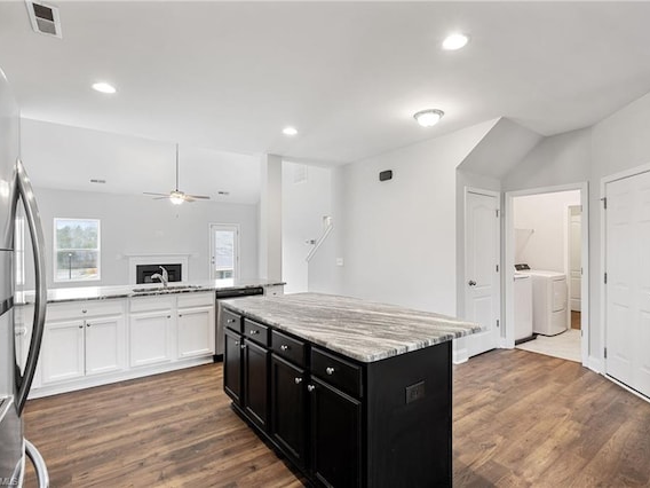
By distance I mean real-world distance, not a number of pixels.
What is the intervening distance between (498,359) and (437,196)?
2.08 metres

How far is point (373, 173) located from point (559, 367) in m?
3.36

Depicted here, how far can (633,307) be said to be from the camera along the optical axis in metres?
3.21

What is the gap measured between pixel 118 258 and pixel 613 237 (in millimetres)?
8993

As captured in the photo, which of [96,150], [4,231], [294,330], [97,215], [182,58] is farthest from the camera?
[97,215]

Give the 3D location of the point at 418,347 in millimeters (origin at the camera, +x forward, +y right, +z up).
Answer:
(1681, 448, -495)

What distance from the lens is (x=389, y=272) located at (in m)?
4.96

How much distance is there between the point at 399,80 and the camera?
9.20 feet

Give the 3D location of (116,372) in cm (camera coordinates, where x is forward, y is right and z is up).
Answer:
(361, -209, -129)

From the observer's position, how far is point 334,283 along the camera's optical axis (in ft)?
19.7

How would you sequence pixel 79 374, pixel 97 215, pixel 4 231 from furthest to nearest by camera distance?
1. pixel 97 215
2. pixel 79 374
3. pixel 4 231

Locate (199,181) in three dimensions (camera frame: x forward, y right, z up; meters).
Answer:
(8.34, -2.91, 1.46)

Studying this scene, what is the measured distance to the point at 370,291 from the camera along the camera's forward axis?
530 cm

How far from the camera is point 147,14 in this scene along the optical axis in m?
2.03

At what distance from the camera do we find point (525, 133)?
403 cm

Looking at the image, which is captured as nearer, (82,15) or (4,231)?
(4,231)

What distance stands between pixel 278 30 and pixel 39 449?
3147mm

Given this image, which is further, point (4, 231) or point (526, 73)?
point (526, 73)

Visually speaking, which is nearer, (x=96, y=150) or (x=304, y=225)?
(x=96, y=150)

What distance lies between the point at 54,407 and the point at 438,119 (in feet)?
14.3

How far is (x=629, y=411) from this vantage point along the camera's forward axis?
2.81 metres

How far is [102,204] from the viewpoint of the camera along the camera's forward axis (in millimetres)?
8071

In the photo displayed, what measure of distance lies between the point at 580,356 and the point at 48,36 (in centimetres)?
576
